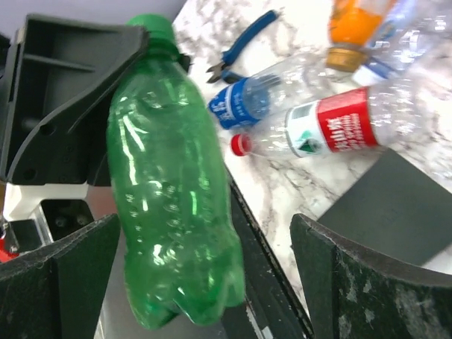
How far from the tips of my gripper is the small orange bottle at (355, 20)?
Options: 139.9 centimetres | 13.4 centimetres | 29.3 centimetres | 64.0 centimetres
29.3 centimetres
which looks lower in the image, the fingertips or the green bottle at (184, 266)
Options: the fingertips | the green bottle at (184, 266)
the green bottle at (184, 266)
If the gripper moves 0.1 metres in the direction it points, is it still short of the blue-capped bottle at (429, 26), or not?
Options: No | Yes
Yes
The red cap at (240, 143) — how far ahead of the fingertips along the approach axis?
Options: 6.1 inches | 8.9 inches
8.9 inches
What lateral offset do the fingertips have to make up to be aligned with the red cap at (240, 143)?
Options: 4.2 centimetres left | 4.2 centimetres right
4.2 centimetres right
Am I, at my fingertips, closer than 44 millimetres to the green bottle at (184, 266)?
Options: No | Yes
Yes
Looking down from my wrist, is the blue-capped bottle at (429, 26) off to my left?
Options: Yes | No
No
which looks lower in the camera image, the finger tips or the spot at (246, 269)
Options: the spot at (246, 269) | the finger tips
the spot at (246, 269)
